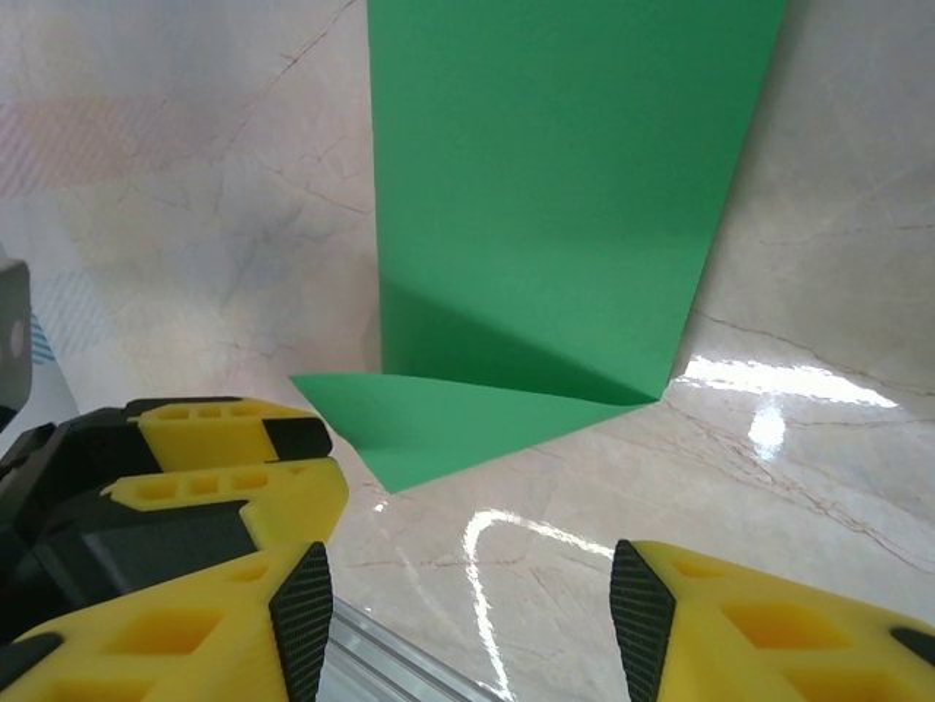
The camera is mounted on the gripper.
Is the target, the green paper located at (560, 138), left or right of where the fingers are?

I'm going with right.

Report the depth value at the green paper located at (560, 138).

Roughly 12.7 cm.

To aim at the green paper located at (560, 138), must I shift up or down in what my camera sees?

Shift up.

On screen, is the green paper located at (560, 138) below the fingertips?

No.

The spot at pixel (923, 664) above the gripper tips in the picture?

No.

